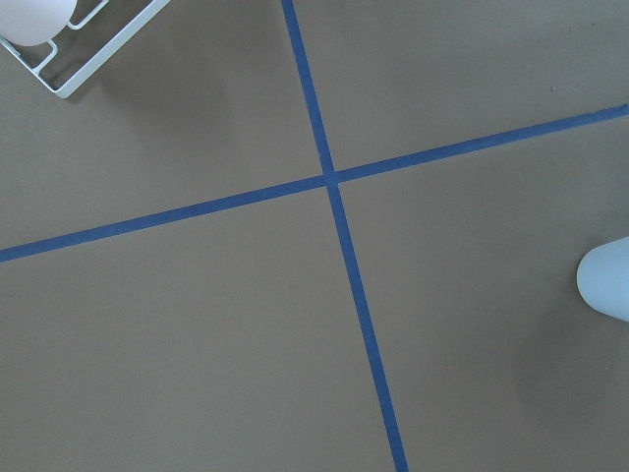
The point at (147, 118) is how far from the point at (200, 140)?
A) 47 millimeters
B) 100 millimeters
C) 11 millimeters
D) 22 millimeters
A
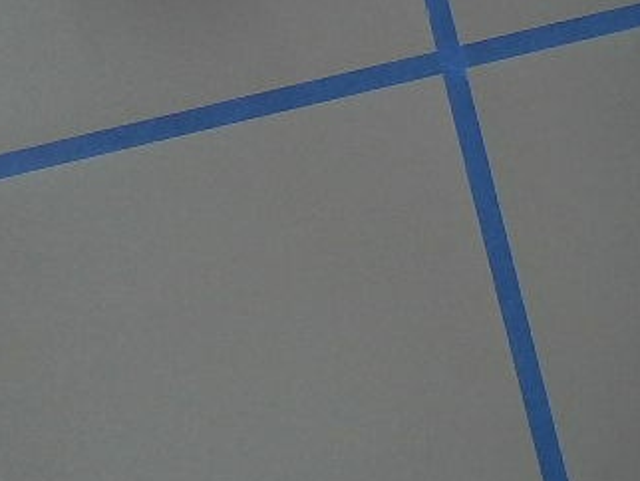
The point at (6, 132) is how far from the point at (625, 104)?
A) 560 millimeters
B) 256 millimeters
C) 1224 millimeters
B
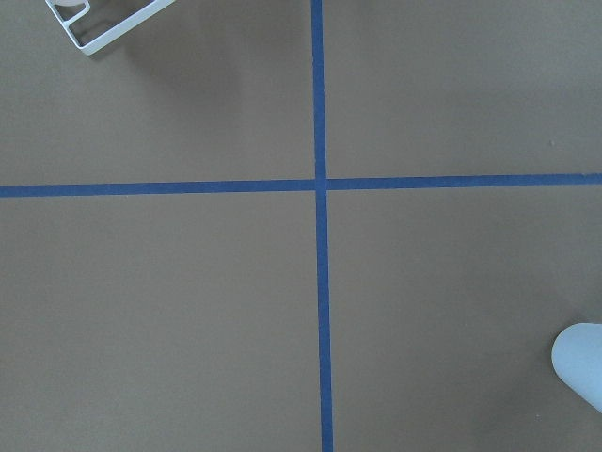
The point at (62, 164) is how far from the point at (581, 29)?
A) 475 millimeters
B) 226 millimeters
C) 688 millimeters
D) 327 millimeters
A
